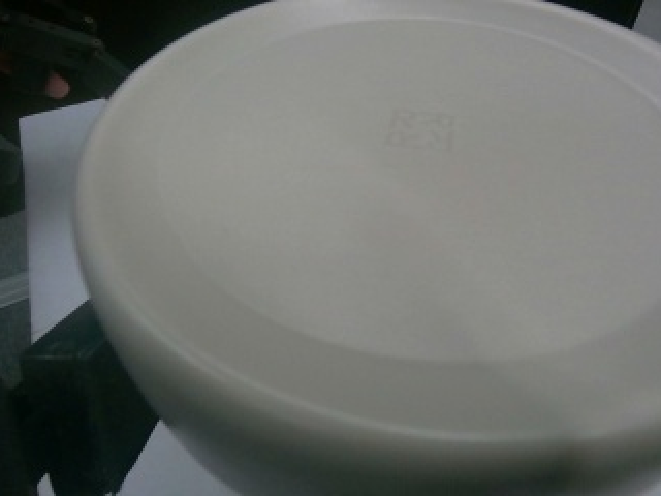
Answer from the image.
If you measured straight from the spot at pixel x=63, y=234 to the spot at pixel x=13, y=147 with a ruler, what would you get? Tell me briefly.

About 4.2 inches, straight-line.

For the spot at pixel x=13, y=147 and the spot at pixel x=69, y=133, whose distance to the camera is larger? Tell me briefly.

I think the spot at pixel x=69, y=133.

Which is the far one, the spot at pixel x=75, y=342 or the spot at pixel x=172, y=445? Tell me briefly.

The spot at pixel x=172, y=445 is deeper.

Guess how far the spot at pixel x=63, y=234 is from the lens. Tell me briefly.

About 11.6 inches.

